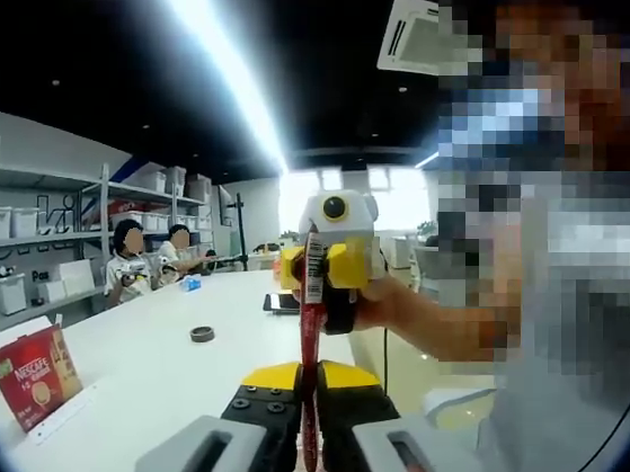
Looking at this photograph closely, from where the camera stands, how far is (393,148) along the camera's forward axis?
4.38 m

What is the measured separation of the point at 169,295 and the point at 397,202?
4.61 metres

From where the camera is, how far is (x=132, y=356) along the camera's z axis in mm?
471

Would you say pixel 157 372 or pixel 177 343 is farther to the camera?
pixel 177 343

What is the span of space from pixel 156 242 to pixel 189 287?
244.5cm

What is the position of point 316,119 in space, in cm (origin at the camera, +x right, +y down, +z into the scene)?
(1.3, -175.8, 331.1)

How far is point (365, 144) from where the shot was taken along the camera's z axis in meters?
4.37

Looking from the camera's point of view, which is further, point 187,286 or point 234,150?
point 234,150

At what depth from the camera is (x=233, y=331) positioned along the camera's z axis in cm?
70.2

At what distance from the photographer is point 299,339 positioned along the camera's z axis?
0.63m

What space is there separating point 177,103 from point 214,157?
6.479 feet

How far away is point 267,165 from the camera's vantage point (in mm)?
5035

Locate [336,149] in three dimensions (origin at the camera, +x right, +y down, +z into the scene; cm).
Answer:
(40.1, -165.6, 433.0)

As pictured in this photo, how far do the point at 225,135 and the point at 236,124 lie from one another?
0.39 m

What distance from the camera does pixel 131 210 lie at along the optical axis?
272.1 centimetres

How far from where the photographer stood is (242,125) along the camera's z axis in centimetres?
319.3

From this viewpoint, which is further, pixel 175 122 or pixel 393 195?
pixel 393 195

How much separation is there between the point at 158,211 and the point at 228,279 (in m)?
2.67

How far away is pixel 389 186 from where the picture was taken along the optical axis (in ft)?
16.07

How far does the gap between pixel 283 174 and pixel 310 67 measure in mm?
3217

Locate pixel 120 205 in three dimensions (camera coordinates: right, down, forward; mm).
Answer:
(-2769, -494, 2535)

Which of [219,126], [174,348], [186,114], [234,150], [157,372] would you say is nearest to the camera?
[157,372]

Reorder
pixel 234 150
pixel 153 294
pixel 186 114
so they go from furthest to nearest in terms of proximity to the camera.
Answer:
1. pixel 234 150
2. pixel 186 114
3. pixel 153 294
